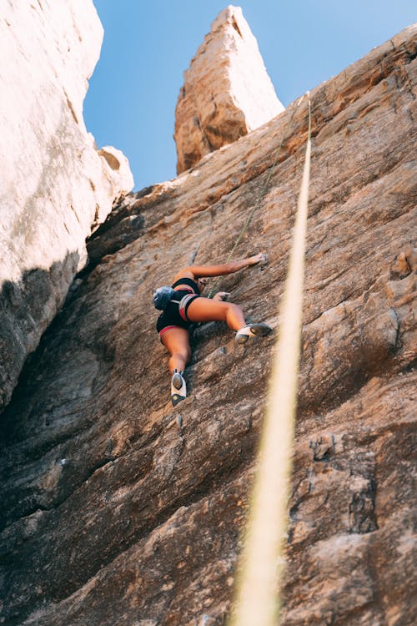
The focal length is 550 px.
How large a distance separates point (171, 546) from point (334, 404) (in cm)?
195

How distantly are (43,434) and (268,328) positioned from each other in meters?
3.95

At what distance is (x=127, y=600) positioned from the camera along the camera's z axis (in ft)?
15.7

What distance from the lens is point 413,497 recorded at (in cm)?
384

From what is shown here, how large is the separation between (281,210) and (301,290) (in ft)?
8.63

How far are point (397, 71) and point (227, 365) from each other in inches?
260

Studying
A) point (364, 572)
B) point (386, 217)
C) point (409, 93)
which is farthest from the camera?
point (409, 93)

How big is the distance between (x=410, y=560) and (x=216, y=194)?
8.95 metres

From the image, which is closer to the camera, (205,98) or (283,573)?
(283,573)

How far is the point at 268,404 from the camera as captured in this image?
18.1 ft

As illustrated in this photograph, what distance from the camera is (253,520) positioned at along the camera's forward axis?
450cm

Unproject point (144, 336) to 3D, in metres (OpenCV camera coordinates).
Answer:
(-1.01, 0.38, 8.65)

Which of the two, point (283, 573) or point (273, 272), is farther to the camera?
point (273, 272)

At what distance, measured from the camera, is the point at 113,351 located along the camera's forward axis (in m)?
9.12

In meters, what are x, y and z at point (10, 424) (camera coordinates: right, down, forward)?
(-3.12, 1.75, 8.59)

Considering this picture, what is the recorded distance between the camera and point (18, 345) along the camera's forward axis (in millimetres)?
8078

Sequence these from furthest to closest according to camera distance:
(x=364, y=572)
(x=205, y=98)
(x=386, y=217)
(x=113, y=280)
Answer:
(x=205, y=98), (x=113, y=280), (x=386, y=217), (x=364, y=572)

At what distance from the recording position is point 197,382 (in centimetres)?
665

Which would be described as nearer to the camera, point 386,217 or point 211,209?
point 386,217

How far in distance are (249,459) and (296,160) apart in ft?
21.7

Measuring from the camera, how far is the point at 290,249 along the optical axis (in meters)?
8.02

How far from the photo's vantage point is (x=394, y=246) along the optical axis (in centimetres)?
628

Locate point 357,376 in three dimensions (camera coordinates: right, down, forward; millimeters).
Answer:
(1412, 597, 5172)
